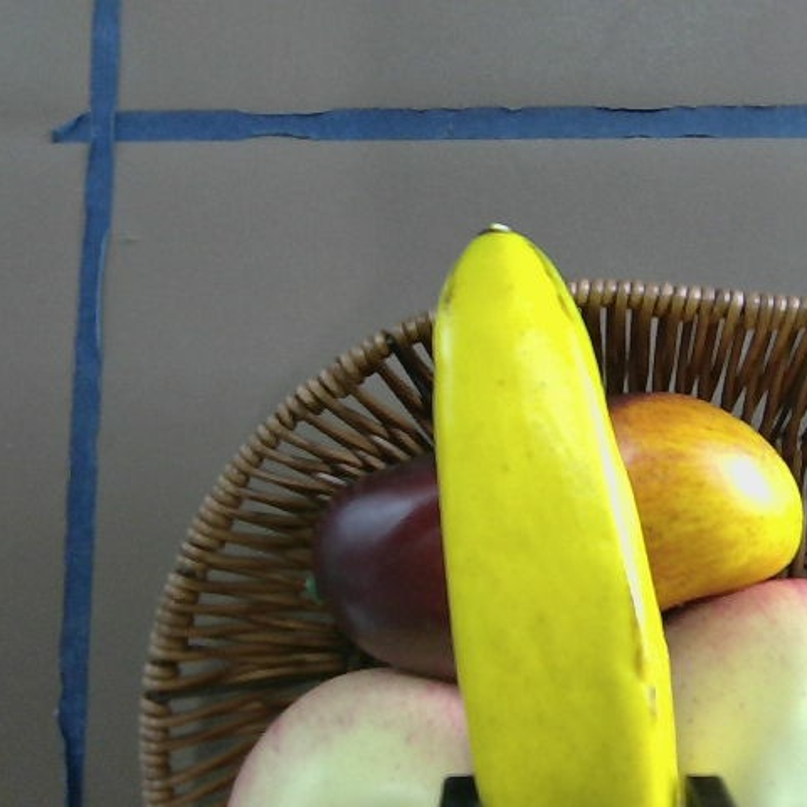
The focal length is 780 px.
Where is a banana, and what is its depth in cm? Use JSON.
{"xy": [562, 654], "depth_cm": 13.3}
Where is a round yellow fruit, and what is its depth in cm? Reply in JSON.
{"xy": [718, 500], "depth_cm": 17.8}
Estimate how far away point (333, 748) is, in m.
0.171
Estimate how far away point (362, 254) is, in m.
0.246
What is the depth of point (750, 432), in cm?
19.2
